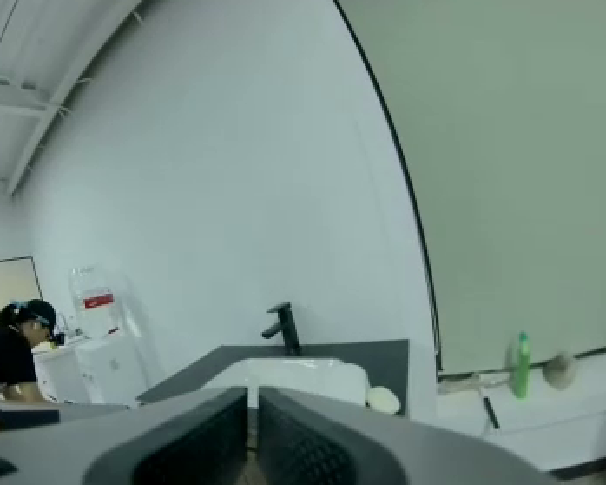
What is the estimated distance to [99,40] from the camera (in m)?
1.042

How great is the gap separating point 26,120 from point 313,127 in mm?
2334

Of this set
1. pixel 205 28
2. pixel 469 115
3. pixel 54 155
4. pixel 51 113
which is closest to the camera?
pixel 469 115

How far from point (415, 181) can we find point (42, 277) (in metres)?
3.221

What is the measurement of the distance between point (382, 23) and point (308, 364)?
126.4cm

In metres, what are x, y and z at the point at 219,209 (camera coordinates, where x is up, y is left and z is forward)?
(0.134, 0.329, 1.004)

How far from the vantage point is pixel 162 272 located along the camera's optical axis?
3.792 ft

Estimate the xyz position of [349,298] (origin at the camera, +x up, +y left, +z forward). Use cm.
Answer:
(-18.1, -15.6, 86.1)

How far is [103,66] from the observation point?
122.8 centimetres

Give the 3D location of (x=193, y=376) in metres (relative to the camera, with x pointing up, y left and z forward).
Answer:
(-0.474, 0.373, 0.803)

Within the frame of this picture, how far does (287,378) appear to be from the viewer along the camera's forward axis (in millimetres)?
832

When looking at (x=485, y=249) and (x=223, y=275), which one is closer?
(x=485, y=249)

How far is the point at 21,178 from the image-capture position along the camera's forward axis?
190.8cm

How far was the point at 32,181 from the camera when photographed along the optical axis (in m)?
1.810

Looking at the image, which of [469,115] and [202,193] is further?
[202,193]

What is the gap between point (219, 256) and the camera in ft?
3.362

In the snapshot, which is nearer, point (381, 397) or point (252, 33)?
point (381, 397)

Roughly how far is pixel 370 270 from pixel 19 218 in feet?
11.947

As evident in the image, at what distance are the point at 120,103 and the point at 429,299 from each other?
69.27 inches

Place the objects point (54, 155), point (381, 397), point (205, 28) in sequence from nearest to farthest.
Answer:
1. point (381, 397)
2. point (205, 28)
3. point (54, 155)

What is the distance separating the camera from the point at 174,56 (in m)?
1.021

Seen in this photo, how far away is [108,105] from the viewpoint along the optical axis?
1225 millimetres

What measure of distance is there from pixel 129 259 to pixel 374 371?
1315 mm
